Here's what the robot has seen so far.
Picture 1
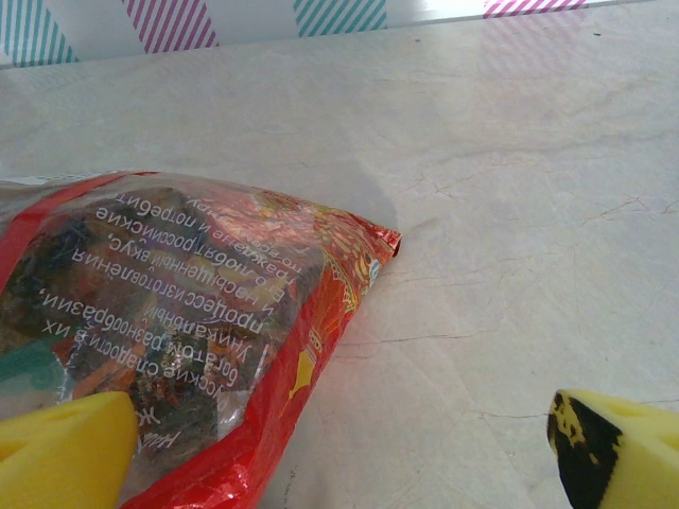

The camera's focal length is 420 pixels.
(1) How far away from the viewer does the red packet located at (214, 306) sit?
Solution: 4.9 inches
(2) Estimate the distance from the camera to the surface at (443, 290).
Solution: 7.6 inches
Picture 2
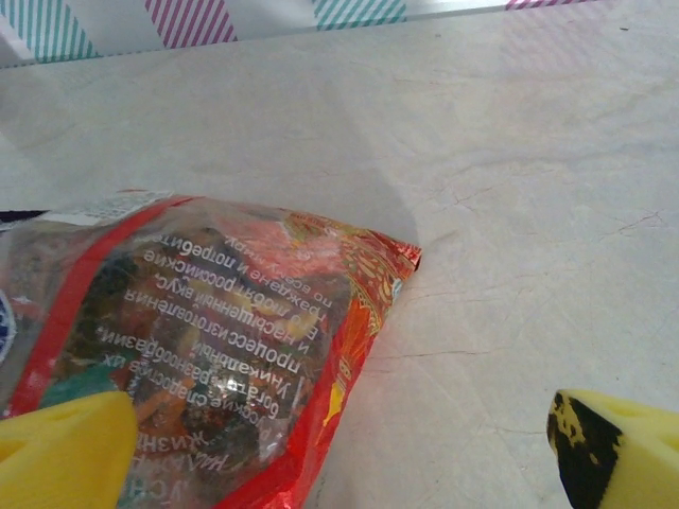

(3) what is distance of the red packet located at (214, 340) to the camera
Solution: 5.5 inches
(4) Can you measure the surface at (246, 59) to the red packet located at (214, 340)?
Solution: 13.0 inches
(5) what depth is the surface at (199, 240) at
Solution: 5.8 inches
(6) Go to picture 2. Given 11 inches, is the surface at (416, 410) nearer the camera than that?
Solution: yes
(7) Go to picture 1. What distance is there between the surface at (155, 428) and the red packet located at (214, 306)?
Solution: 1.4 inches
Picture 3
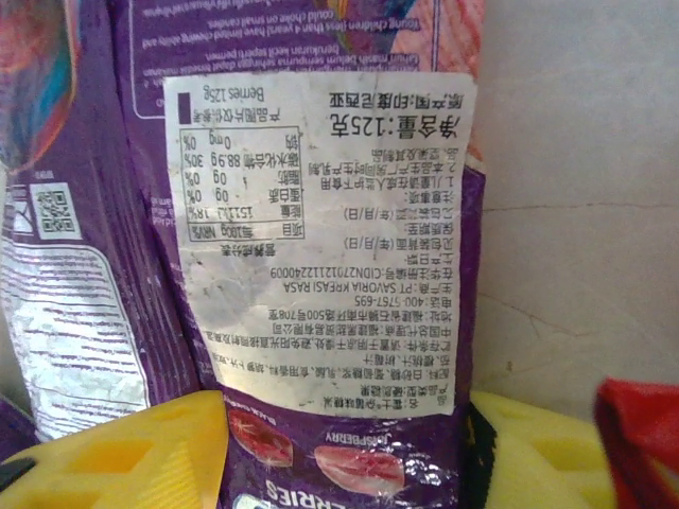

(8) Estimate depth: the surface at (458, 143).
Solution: 2.5 inches
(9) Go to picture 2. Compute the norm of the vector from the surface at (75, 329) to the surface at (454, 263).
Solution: 6.7 inches
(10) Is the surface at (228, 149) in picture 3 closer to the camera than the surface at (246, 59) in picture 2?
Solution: yes
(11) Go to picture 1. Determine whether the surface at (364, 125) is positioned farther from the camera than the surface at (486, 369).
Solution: yes
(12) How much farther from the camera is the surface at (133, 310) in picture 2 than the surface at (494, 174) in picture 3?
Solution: 2.2 inches
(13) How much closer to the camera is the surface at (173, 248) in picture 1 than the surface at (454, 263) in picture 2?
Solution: 3.4 inches
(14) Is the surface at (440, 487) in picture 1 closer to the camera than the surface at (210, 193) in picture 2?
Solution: yes
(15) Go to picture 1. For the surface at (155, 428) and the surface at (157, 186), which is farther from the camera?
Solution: the surface at (157, 186)
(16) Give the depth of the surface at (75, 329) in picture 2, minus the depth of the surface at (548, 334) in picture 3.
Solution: 1.8 inches
